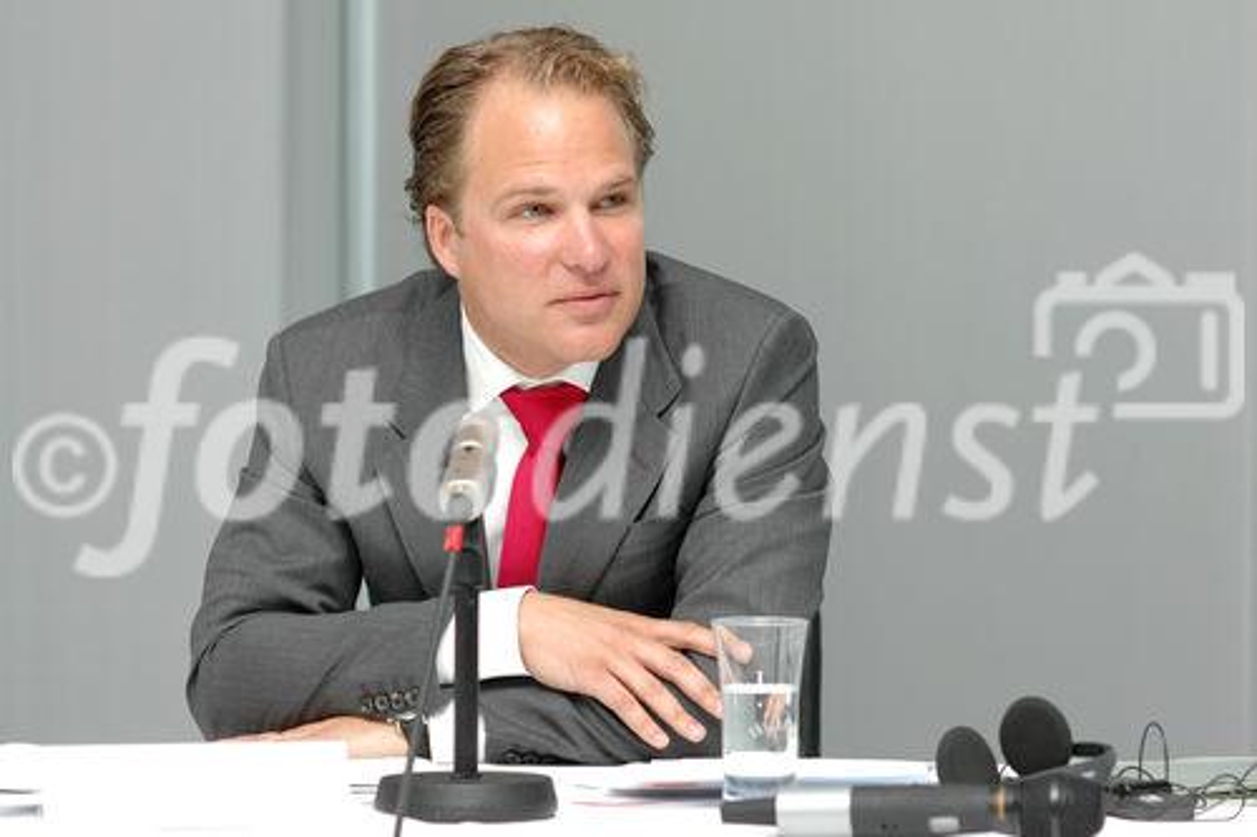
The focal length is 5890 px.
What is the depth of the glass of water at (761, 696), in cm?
410.9
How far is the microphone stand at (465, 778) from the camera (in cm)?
409.7
